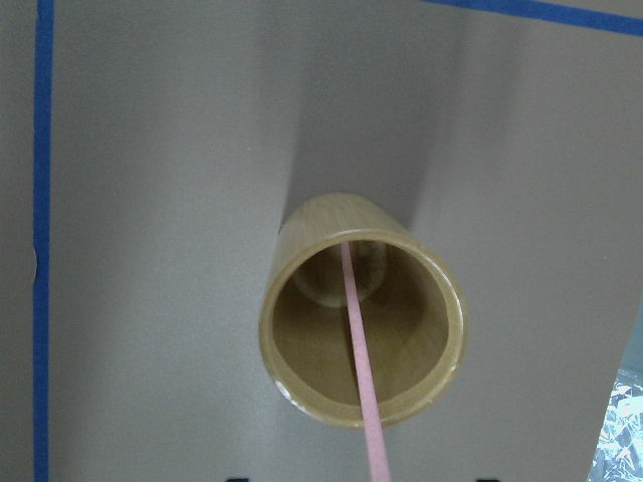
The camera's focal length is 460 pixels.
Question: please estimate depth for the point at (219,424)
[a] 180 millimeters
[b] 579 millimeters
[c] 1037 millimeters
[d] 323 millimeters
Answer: d

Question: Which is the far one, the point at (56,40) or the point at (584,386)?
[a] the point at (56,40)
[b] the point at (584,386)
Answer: b

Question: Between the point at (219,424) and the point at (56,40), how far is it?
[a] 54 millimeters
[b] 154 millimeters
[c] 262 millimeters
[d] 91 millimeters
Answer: c

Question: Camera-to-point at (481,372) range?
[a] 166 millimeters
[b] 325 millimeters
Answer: b

